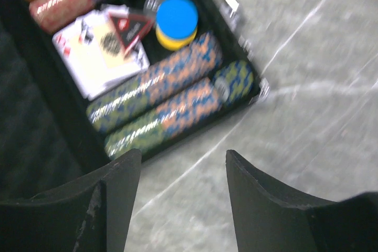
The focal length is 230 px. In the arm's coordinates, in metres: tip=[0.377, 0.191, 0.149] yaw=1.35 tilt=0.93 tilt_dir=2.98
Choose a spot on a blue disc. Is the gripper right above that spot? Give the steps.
Blue disc: pixel (176, 17)
Going straight down, the gripper lands at: (196, 146)
Gap right in the image ≈ -0.021 m
Gap up in the image ≈ 0.155 m
Image right, in the arm's axes = (cos(yaw), sin(yaw)) = (cos(1.35), sin(1.35)) = (0.219, 0.976)
Image up, in the arm's axes = (-sin(yaw), cos(yaw)) = (-0.976, 0.219)
Move = gap right × image right + gap up × image up = -0.021 × (0.219, 0.976) + 0.155 × (-0.976, 0.219) = (-0.156, 0.013) m
New position = tip + move = (0.377, 0.191) + (-0.156, 0.013) = (0.221, 0.204) m
Length of the move = √((-0.156)² + 0.013²) = 0.157 m
Lined up (within 0.02 m)? 0.157 ≥ 0.02, so no
